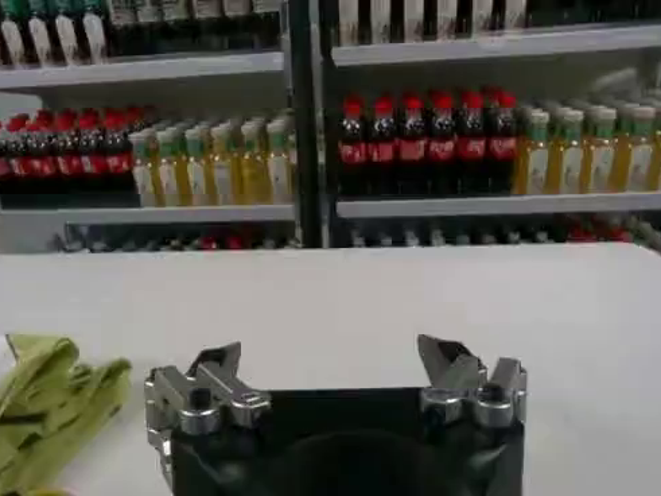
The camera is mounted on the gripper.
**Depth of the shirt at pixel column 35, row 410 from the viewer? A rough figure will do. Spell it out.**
three hundred two millimetres

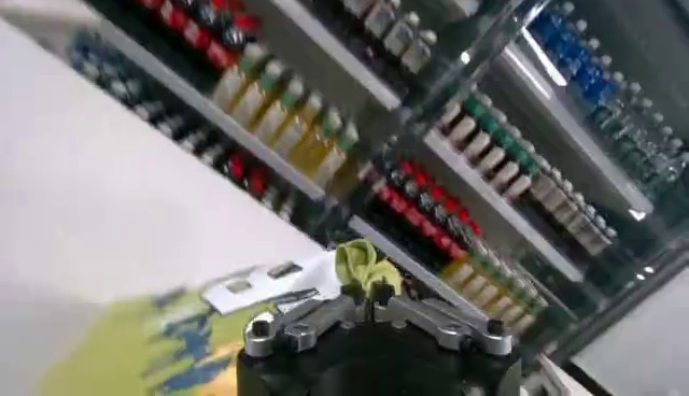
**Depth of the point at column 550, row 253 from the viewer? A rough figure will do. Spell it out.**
one thousand two hundred ninety-eight millimetres

